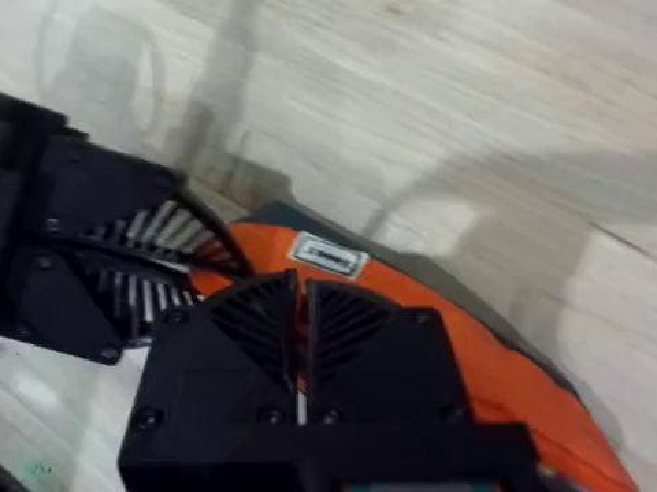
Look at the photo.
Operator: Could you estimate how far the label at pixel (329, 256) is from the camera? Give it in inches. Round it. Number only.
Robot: 10
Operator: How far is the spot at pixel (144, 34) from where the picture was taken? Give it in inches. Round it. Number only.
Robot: 13
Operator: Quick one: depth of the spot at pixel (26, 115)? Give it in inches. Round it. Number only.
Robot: 7
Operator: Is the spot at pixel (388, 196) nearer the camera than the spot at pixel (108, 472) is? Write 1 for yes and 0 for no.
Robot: 1
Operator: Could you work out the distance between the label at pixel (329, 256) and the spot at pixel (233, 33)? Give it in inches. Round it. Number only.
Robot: 7
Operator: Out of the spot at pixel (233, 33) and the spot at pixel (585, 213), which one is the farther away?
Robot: spot at pixel (233, 33)
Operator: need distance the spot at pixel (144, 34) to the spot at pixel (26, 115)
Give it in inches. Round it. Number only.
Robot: 7
